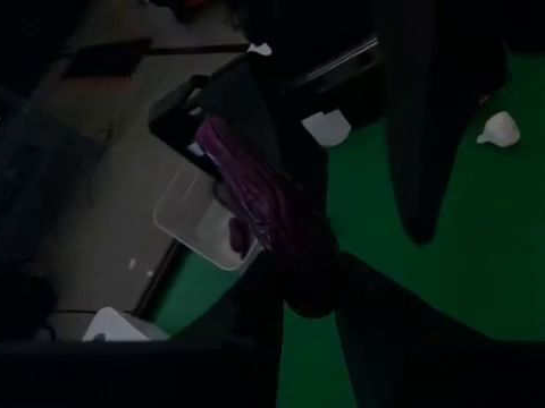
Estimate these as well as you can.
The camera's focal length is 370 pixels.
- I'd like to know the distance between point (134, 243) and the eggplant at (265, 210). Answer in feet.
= 6.8
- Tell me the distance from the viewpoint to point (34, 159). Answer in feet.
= 8.4
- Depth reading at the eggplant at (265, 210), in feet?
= 0.3
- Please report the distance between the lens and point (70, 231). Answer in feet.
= 7.9
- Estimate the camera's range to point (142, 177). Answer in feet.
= 7.4
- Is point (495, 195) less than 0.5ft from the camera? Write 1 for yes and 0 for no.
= 0
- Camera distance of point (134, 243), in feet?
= 6.6
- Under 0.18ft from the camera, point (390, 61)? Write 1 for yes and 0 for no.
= 0
